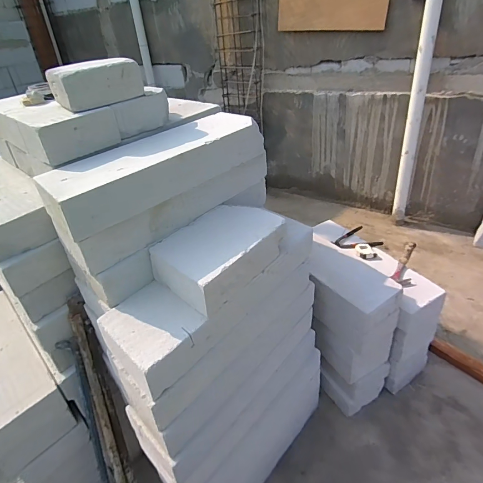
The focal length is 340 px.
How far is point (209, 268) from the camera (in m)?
0.808
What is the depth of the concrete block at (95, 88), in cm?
91.2
